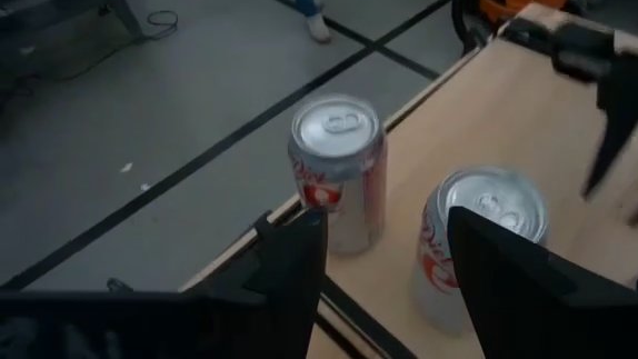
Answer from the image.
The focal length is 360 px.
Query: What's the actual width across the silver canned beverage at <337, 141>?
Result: approximately 5.9 cm
